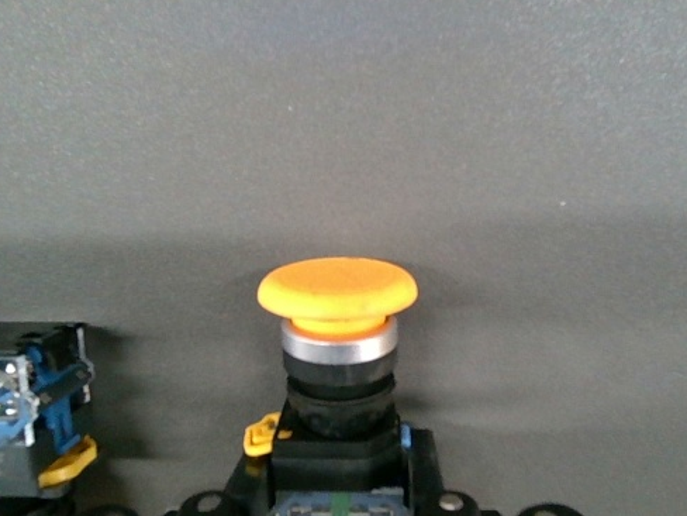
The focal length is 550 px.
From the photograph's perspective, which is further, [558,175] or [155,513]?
[155,513]

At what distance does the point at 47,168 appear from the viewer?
0.153 m

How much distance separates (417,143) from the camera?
14.6 centimetres

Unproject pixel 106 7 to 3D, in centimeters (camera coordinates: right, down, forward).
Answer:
(-6.1, -6.4, 14.4)

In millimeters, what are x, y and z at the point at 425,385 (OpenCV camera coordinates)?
(24, 38, 159)

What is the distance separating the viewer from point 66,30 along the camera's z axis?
14.5cm

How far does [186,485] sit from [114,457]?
0.024 m

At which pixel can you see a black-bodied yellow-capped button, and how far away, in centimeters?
[337,358], 12.8 centimeters

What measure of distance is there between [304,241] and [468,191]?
0.154ft

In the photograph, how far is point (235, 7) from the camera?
14.2cm

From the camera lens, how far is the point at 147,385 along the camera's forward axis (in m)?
0.164

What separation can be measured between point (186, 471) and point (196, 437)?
0.48 inches

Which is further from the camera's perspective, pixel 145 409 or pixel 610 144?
pixel 145 409

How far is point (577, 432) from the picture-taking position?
0.159m

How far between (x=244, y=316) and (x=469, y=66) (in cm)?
9.2

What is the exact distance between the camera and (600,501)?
16.3 centimetres

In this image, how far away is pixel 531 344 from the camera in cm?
15.5
